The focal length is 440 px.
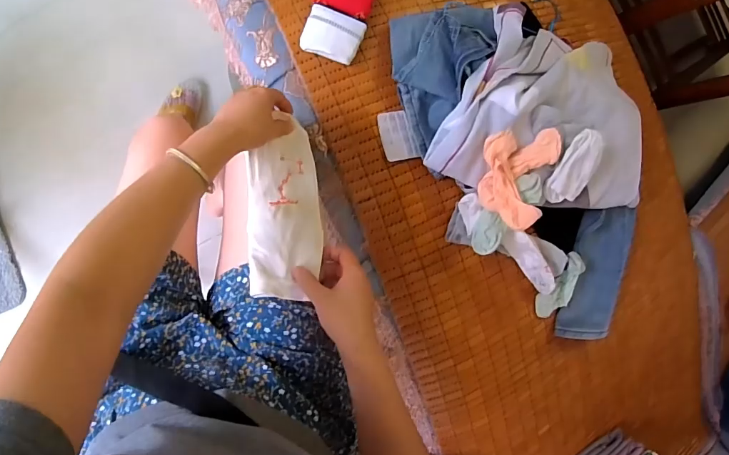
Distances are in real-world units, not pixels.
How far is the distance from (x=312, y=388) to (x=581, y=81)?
64.5cm

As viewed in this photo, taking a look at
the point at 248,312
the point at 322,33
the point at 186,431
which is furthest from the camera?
the point at 322,33

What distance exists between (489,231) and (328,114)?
300mm

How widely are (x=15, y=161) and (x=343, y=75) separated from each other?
0.92 m

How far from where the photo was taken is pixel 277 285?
484 mm

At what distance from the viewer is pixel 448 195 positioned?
0.70 meters

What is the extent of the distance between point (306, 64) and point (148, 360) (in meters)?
0.47

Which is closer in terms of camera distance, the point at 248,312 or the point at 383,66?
the point at 248,312

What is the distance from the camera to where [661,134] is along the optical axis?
959 mm

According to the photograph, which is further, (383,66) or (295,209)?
(383,66)

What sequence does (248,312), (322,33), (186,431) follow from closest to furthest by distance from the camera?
(186,431) < (248,312) < (322,33)

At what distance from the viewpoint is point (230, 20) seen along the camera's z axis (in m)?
0.64

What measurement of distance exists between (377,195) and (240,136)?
285mm

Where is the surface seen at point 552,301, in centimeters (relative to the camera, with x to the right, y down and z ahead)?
(35.9, 13.5, 77.2)

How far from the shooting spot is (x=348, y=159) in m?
0.66

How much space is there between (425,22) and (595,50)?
16.01 inches

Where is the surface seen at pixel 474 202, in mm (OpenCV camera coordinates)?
(174, -39, 677)

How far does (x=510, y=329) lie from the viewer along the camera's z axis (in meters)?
0.76

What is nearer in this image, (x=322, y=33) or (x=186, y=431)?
(x=186, y=431)

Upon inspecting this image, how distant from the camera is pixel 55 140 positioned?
38.12 inches

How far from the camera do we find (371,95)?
652 mm

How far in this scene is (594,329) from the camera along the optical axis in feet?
2.61

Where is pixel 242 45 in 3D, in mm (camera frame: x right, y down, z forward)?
(-186, -292, 639)
